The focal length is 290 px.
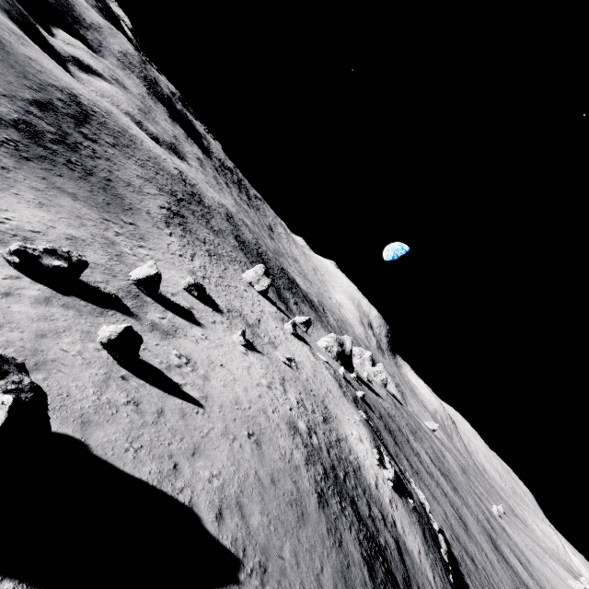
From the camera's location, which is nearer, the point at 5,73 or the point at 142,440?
the point at 142,440

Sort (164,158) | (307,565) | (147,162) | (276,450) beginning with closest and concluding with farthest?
(307,565)
(276,450)
(147,162)
(164,158)

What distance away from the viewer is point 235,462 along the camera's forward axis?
471 inches

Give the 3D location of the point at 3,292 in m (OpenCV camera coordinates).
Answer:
(-11.13, -0.09, 11.26)

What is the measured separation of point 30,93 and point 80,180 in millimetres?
14735

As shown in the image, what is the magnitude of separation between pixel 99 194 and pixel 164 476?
35.8 meters

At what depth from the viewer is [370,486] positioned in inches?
955

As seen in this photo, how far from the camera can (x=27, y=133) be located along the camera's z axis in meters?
29.2

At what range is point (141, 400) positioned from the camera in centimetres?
1095

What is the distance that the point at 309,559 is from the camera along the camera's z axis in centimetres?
1102

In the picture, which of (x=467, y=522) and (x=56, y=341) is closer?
(x=56, y=341)

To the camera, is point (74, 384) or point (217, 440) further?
point (217, 440)

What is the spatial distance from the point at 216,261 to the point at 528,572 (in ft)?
367

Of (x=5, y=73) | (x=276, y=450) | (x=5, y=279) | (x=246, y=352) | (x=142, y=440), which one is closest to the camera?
(x=142, y=440)

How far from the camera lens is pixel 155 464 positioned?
9.07 metres

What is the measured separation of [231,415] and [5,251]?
12.6 m

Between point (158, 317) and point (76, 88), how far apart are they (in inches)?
2264

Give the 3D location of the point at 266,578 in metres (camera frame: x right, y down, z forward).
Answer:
(-0.84, 8.50, 8.82)

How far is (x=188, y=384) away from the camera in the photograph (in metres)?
14.6

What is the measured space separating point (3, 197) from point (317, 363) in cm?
3913

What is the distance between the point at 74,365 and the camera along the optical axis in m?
10.2

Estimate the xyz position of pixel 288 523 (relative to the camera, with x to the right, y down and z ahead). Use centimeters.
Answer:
(-24, 902, 1161)

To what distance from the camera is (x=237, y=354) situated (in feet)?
83.1
